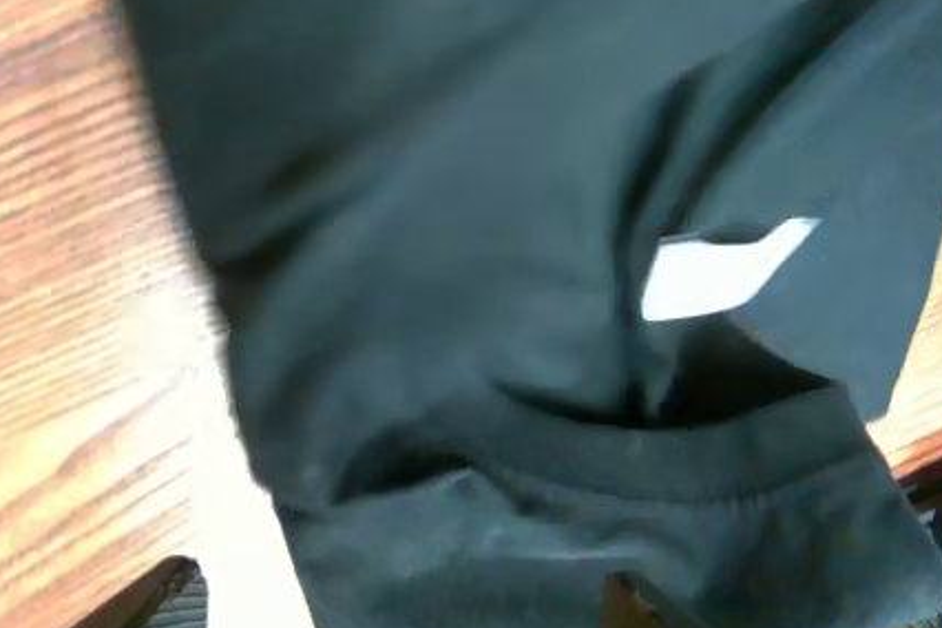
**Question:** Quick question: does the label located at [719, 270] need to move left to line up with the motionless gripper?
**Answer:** Yes

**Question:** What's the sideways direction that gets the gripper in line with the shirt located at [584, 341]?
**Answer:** right

